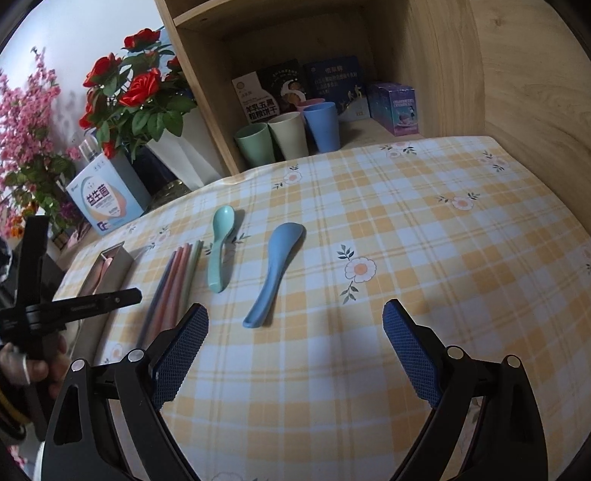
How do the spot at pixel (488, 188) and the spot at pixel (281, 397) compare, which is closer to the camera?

spot at pixel (281, 397)

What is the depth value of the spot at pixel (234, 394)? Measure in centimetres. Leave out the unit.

16.0

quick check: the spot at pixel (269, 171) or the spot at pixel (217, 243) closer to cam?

spot at pixel (217, 243)

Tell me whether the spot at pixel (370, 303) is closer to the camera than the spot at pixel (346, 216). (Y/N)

Y

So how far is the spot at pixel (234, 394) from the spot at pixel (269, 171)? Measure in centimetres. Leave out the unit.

35.9

